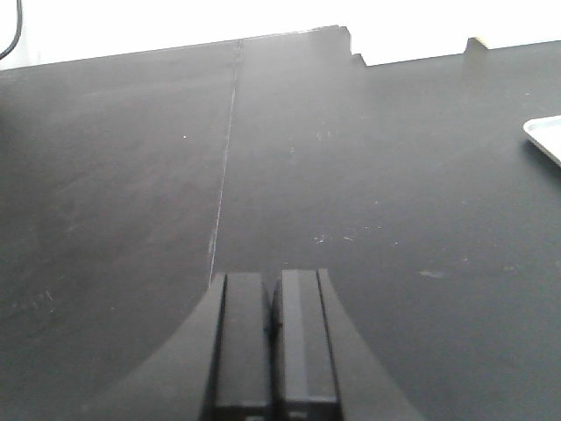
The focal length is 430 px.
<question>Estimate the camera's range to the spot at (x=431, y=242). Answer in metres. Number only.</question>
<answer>0.31</answer>
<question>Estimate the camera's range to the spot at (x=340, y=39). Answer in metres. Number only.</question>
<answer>0.69</answer>
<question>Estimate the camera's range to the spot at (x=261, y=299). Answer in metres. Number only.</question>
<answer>0.10</answer>
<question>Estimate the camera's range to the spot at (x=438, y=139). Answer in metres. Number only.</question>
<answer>0.42</answer>
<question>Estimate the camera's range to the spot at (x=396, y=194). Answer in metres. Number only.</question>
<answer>0.36</answer>
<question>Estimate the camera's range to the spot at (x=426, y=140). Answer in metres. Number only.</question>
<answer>0.42</answer>
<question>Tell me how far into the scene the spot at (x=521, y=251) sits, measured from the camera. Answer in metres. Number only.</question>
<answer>0.29</answer>
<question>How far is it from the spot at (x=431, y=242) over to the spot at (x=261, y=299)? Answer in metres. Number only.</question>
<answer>0.24</answer>
